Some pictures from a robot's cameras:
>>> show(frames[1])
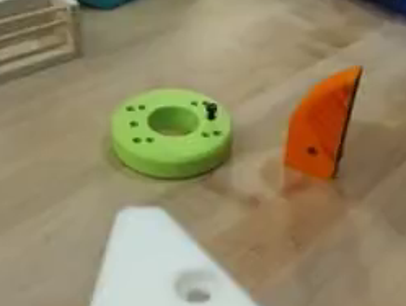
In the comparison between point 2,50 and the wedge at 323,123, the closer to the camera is the wedge at 323,123.
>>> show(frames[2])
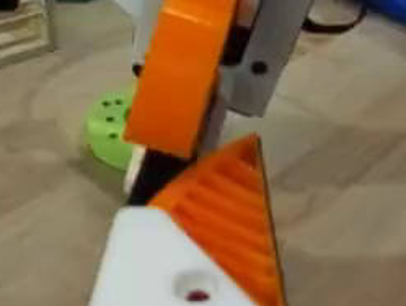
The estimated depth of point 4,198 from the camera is 0.392m.
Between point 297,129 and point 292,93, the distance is 0.053m.
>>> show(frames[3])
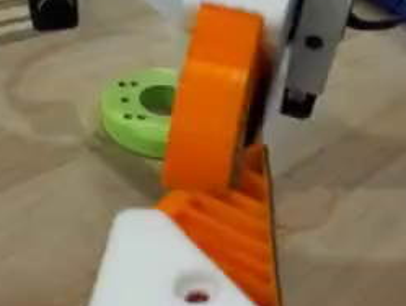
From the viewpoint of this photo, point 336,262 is 0.367m away.
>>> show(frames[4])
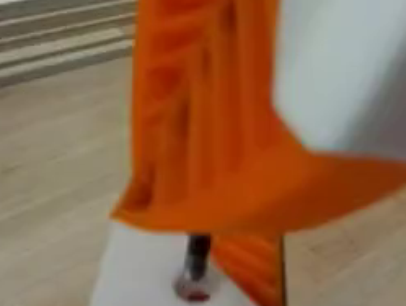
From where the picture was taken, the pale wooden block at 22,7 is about 0.493m away.
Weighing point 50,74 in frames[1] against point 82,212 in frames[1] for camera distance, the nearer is point 82,212 in frames[1].
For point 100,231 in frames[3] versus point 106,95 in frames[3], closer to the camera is point 100,231 in frames[3].
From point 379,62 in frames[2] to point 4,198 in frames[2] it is 0.369m.
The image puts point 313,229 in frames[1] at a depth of 0.391m.
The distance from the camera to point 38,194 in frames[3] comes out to 0.378m.
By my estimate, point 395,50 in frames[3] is 0.598m from the camera.
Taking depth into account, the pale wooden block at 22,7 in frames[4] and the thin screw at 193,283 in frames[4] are 0.418m apart.
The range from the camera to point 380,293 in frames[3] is 0.354m.
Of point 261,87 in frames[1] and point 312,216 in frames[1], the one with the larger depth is point 261,87 in frames[1].
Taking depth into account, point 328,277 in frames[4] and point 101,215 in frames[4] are 0.148m apart.
